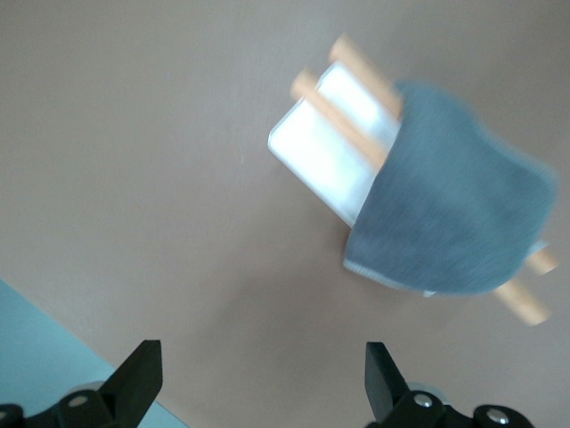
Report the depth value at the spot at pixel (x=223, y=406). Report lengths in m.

0.377 meters

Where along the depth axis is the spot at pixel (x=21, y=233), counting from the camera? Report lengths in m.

0.345 meters

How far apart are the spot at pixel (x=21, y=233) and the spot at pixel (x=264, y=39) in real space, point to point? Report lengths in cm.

30.9 centimeters

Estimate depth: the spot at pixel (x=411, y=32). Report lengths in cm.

33.5 centimeters

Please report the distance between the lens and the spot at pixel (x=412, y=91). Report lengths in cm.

23.9 centimeters

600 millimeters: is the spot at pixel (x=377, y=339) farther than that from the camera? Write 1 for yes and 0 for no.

0

